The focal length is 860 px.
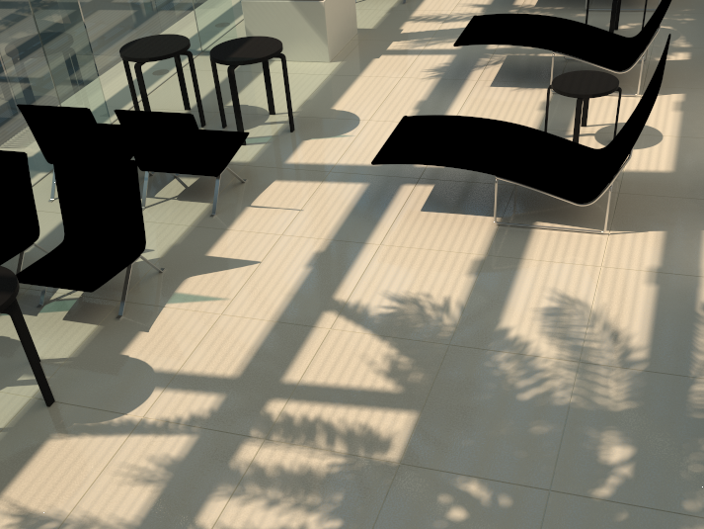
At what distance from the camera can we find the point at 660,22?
836 centimetres

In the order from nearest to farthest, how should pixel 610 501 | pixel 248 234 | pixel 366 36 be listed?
pixel 610 501 → pixel 248 234 → pixel 366 36

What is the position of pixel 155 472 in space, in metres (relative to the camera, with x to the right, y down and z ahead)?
(-1.12, 1.17, 4.76)

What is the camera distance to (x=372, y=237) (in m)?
6.84

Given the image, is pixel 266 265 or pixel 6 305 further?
pixel 266 265

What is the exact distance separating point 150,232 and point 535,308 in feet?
10.6

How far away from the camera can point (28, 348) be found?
16.8 ft

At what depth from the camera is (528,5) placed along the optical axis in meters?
11.5

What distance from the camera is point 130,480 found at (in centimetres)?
471

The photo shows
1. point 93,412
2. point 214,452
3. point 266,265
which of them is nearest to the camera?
point 214,452

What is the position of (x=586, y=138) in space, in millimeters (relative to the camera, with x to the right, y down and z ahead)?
(2082, -1084, 8048)

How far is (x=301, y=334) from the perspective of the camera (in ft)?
19.0

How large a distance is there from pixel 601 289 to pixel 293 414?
2354 mm

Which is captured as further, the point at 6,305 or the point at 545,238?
the point at 545,238

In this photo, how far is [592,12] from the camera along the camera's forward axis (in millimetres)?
11016

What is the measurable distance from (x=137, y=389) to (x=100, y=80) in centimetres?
382

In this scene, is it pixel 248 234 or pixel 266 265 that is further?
pixel 248 234

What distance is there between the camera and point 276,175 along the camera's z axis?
7935mm

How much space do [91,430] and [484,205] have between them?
3.64 metres

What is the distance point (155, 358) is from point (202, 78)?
208 inches

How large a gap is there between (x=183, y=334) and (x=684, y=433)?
3.27 metres

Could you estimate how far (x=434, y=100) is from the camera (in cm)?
910

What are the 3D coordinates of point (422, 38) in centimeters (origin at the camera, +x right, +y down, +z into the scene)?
(81, -259, 1076)
